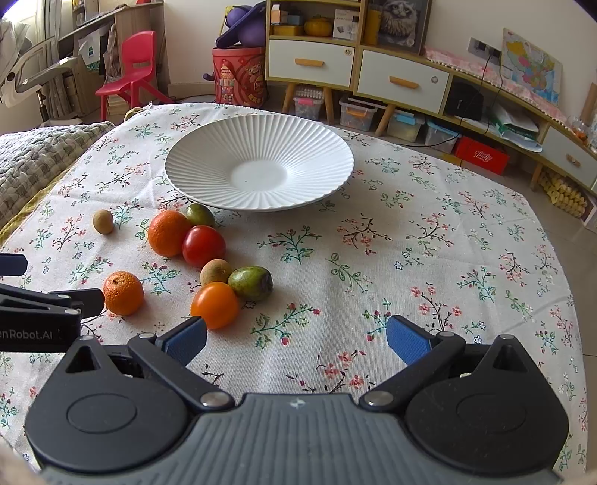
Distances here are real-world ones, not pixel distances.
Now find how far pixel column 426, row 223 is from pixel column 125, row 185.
About 37.8cm
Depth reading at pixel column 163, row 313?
About 20.3cm
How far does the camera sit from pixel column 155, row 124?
About 40.9cm
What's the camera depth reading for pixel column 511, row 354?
About 6.7cm
